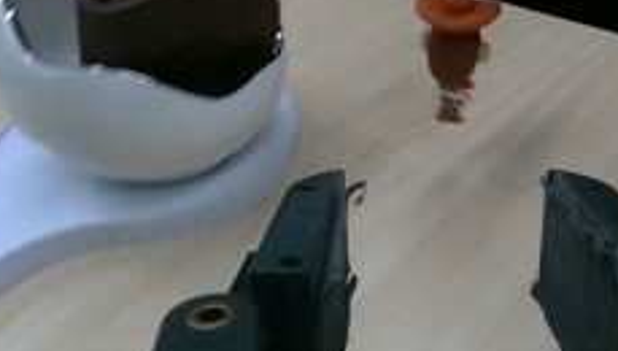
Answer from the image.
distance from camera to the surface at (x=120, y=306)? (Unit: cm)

26.4 centimetres

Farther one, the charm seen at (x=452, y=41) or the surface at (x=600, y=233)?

The charm seen at (x=452, y=41)

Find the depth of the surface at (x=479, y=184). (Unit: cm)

30.8 centimetres

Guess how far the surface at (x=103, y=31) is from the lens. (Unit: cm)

23.3 centimetres

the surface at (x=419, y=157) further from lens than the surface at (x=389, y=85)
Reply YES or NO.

NO

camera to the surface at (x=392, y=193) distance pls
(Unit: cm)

30.9 centimetres

